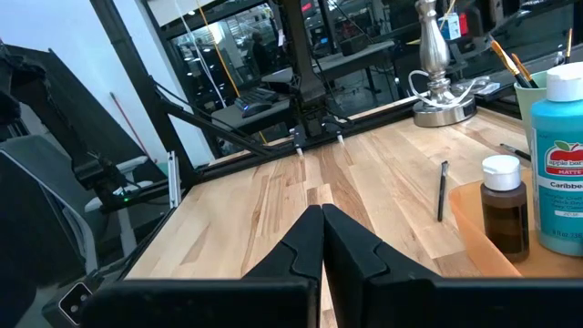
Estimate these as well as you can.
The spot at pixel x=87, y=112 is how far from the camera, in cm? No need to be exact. 253 cm.
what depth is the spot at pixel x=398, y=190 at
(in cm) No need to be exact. 45 cm.
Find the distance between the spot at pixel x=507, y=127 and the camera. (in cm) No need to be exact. 52 cm.
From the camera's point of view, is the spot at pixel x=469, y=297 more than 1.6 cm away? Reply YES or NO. YES.
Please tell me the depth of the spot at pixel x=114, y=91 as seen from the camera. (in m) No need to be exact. 3.17 m.
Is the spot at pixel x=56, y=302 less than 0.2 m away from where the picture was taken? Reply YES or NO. NO.
